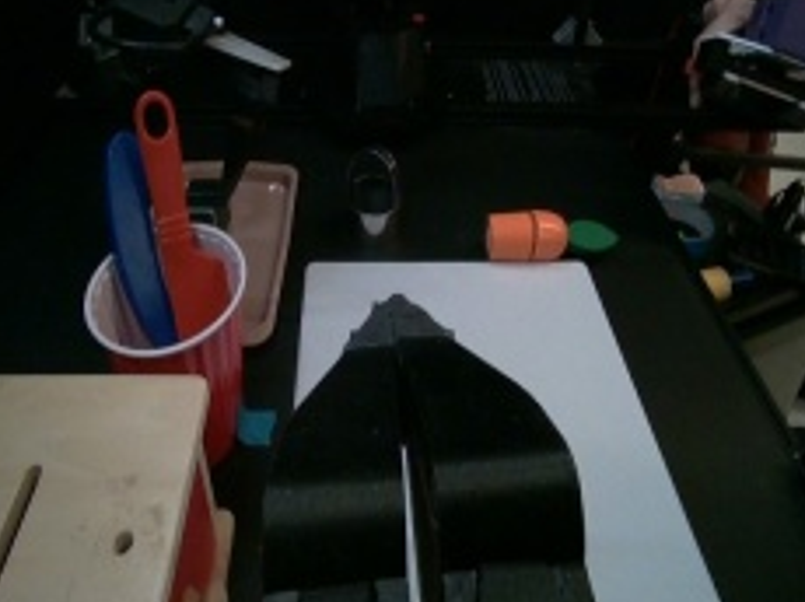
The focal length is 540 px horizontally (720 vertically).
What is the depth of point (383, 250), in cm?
50.0
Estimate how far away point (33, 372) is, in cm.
40.7
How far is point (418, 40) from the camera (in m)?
0.620
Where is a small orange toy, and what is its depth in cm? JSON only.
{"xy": [533, 236], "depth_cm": 47.7}
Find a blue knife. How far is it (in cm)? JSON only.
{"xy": [134, 229], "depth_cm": 32.5}
